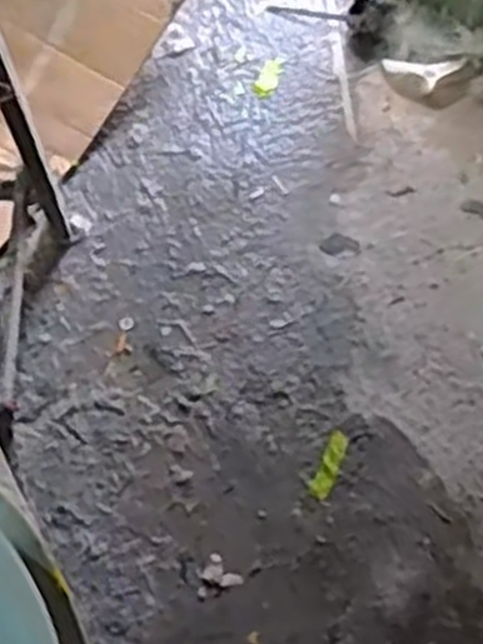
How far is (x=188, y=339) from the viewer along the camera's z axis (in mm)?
1471

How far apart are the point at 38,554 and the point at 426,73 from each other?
133.4 centimetres

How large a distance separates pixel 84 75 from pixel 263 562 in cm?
84.2

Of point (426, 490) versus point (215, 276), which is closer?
point (426, 490)

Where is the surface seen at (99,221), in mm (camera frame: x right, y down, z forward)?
(-224, -159, 1551)

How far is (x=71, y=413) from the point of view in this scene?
1.415 metres

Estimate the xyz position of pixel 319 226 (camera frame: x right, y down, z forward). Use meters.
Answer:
(0.122, -0.151, 1.563)

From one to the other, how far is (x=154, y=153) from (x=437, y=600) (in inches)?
32.20

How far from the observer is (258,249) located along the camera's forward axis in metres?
1.544

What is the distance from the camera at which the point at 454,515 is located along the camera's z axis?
4.464 feet

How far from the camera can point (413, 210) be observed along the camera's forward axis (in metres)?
1.575

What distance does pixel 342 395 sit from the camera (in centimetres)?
143.8

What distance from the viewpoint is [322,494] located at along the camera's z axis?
4.514 feet

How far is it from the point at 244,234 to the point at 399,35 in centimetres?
46.0

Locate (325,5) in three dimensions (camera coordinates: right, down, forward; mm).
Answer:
(150, -566, 1756)

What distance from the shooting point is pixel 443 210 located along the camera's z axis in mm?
1573

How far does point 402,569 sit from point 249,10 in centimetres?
100.6

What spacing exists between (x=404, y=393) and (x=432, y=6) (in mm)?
676

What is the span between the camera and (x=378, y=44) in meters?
1.697
